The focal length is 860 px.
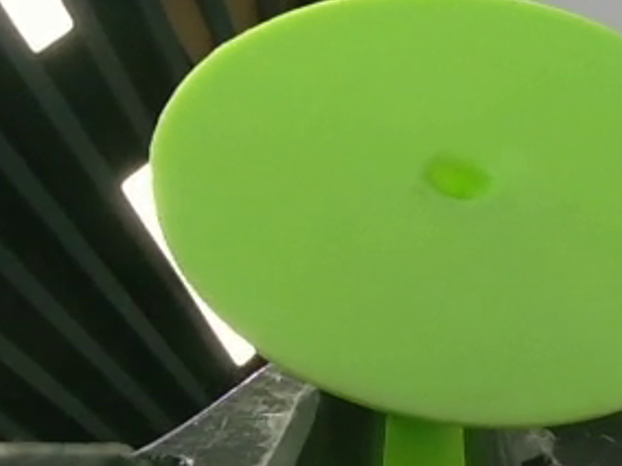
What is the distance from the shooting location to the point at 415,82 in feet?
0.376

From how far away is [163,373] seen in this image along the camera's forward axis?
3064 mm

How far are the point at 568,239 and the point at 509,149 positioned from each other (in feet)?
0.054

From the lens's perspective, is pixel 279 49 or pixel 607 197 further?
pixel 279 49

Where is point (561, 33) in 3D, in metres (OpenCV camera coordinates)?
(0.036, -0.028, 0.118)

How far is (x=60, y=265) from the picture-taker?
2418 mm

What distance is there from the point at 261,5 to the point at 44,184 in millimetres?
735

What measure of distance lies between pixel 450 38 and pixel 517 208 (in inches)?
1.35

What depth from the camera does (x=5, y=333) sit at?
240.5 centimetres

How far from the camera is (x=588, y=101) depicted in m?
0.108

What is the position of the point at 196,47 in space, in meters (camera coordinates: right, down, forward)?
(-0.294, -0.489, 2.308)

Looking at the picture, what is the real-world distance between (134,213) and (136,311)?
404 millimetres

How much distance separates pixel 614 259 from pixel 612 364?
14 millimetres

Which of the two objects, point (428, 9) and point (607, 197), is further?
point (428, 9)

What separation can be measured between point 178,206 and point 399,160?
2.7cm

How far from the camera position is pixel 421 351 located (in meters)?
0.084

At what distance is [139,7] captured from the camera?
2.073 meters

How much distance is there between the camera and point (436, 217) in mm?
97

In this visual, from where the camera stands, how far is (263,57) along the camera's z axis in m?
0.119

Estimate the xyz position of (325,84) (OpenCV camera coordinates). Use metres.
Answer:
(0.002, -0.020, 0.115)
